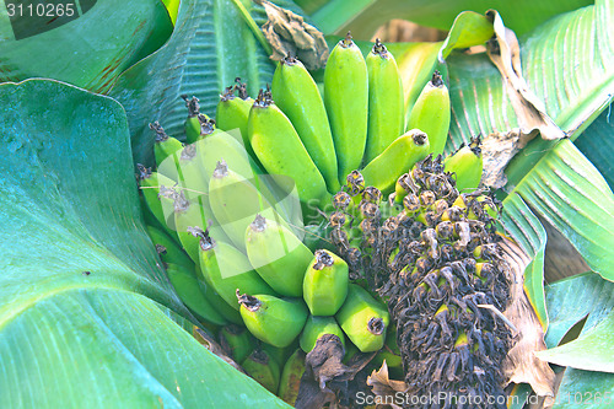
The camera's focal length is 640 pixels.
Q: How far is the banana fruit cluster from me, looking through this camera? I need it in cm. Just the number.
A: 50
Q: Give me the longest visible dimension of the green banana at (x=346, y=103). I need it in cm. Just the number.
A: 12
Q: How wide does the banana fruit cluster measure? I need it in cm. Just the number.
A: 25
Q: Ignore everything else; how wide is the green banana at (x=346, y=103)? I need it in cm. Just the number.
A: 4
